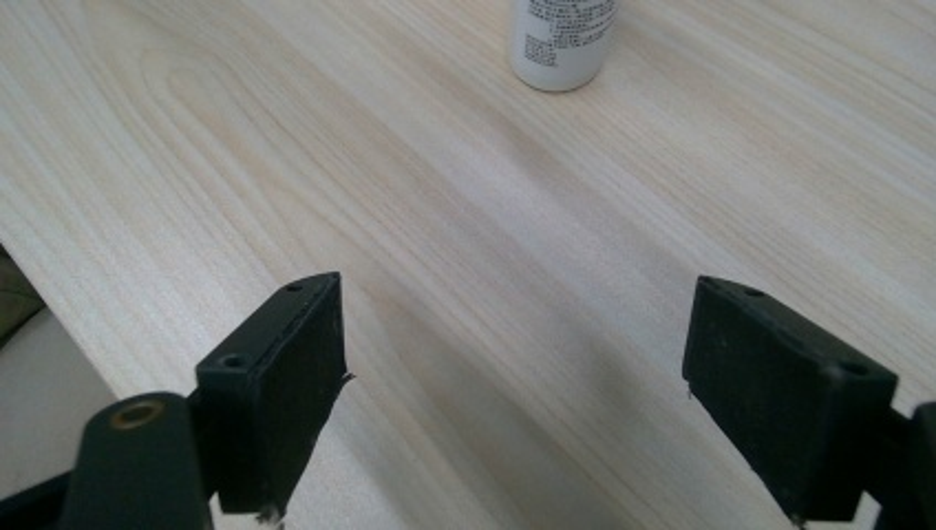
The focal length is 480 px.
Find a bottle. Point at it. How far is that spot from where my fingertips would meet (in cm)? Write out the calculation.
Where the fingertips would meet: at (505, 292), depth ~ 11.2 cm
Bottle: at (564, 40), depth ~ 12.9 cm
Ahead = object depth - fingertip depth = 12.9 - 11.2 = 1.7 cm
Right of the fingertips ~ 1.7 cm
Down from the fingertips ~ -6.7 cm
Total distance = sqrt(ahead**2 + right**2 + down**2) = sqrt(1.7**2 + 1.7**2 + (-6.7)**2) = 7.1 cm
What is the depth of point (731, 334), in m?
0.081
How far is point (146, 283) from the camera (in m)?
0.136
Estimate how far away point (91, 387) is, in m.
0.134
